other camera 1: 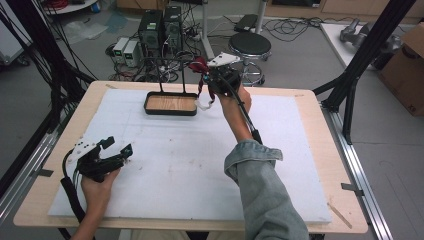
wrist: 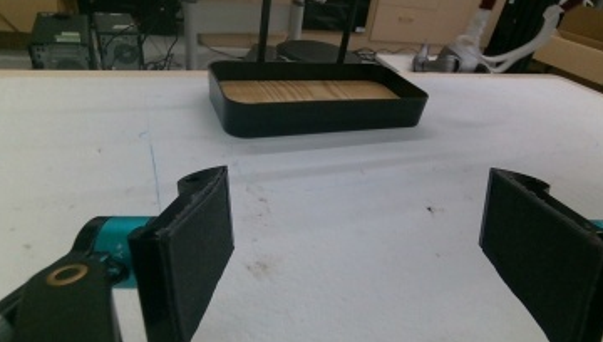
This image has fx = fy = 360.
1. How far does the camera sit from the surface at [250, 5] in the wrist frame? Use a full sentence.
The camera sees the surface at [250, 5] in the wrist frame at a depth of 190 cm.
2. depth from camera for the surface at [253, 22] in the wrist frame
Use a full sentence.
The estimated depth of the surface at [253, 22] in the wrist frame from the camera is 198 cm.
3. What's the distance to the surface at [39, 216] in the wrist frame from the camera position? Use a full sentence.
The scene depth at the surface at [39, 216] in the wrist frame is 21 cm.
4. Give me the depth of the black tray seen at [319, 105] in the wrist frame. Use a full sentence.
The black tray seen at [319, 105] in the wrist frame has a depth from the camera of 30 cm.
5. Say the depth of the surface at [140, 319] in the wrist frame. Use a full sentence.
Along the camera's viewing axis, the surface at [140, 319] in the wrist frame is 16 cm out.
